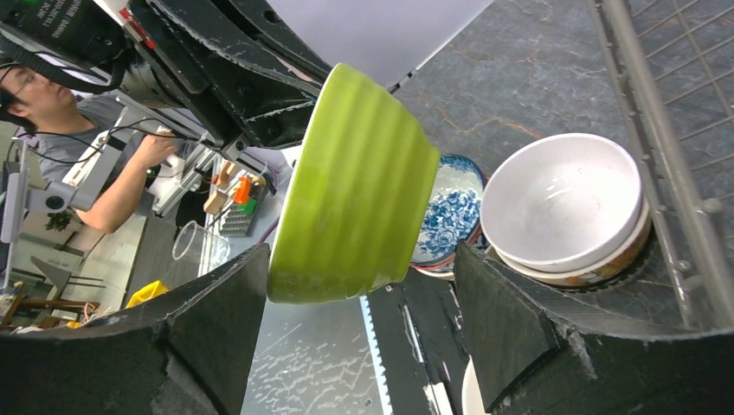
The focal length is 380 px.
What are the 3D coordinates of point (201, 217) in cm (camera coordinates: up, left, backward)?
(-3.1, 58.0, -131.9)

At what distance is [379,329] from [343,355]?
6.4cm

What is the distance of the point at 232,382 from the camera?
4.25 inches

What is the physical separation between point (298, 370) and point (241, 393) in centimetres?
44.1

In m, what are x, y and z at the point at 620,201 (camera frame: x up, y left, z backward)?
(0.005, -0.178, -0.258)

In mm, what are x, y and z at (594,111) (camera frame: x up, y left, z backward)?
(104, -244, -396)

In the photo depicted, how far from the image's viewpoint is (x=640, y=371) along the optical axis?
0.05 m

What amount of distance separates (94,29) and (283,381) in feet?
1.55

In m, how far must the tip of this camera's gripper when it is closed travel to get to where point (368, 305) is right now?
0.35

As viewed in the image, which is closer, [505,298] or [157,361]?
[157,361]

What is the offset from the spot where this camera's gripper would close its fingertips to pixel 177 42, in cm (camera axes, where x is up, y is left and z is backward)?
(10.1, 9.4, -3.9)

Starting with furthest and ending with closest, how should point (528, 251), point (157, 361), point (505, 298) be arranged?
point (528, 251)
point (505, 298)
point (157, 361)

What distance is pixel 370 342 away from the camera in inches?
17.95

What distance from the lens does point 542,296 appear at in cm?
9.1

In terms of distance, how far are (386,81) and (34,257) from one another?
480.8 cm

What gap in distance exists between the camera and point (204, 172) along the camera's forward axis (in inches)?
49.62

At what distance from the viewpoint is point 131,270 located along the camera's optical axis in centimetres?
435.4

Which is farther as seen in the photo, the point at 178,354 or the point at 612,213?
the point at 612,213

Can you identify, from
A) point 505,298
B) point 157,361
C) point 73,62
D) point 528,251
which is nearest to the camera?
point 157,361

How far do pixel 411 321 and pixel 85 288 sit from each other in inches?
191.58

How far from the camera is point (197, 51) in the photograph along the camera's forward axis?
193 millimetres

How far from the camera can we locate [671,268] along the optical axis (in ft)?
0.53

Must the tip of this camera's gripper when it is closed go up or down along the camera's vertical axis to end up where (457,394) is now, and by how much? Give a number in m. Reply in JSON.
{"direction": "down", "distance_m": 0.164}

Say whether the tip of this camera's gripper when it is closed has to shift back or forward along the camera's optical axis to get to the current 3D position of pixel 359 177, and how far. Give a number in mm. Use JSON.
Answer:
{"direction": "back", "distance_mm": 24}

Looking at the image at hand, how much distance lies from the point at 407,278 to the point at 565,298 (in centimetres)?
38.0

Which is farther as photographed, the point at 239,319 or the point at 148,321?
the point at 239,319

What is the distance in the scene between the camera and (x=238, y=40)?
18.8 cm
